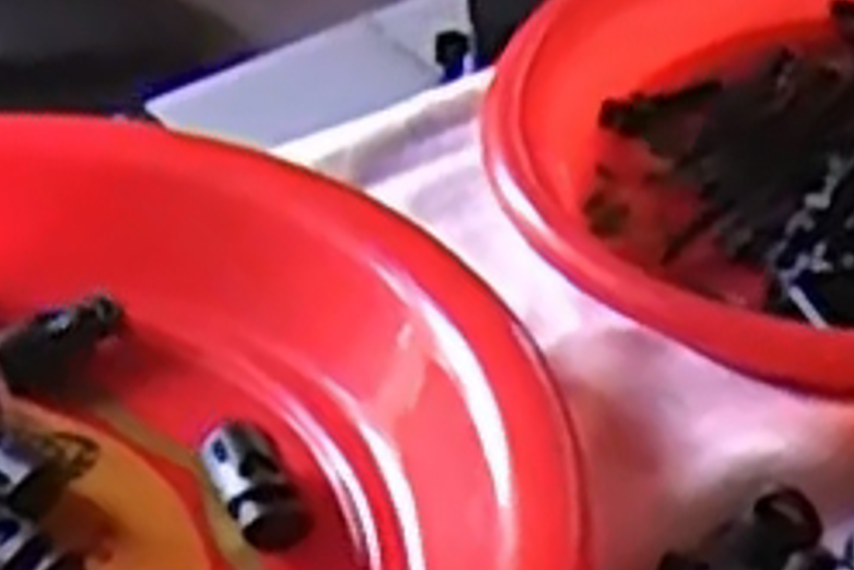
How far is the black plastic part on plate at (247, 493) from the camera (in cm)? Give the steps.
Endpoints: (220, 423), (286, 548)
Physical size ≈ 2.5 cm
Apparent size = √((286 - 220)² + (548 - 423)²) = 141 px
Focal length ≈ 1990 px
Depth = focal length × physical size / apparent size = 1990 × 2.5 / 141 = 35.3 cm
